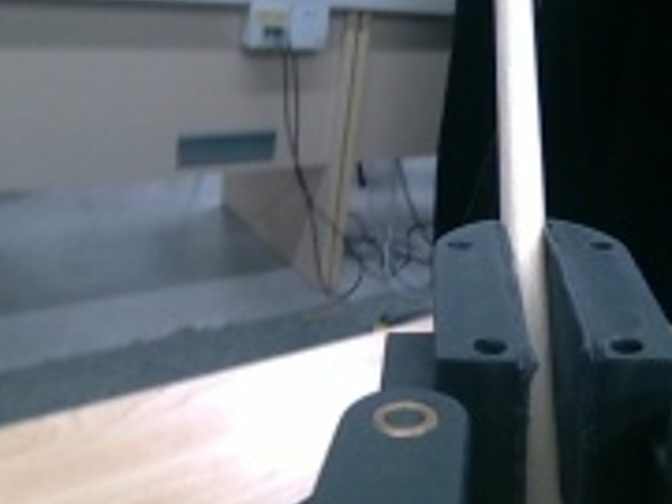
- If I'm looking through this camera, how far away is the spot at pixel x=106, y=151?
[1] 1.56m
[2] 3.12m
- 1
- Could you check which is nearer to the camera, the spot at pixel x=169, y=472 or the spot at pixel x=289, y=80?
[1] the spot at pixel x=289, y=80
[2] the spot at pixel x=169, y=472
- 2
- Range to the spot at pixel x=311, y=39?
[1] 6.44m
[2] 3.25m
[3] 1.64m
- 3
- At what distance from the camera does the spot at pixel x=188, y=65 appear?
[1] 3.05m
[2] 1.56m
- 2
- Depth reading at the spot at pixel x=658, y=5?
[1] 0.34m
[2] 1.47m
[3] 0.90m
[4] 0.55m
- 2
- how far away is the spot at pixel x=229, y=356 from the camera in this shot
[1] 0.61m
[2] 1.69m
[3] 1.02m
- 2
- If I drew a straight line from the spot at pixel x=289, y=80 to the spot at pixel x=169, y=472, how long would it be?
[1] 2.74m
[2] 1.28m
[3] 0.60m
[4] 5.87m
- 2
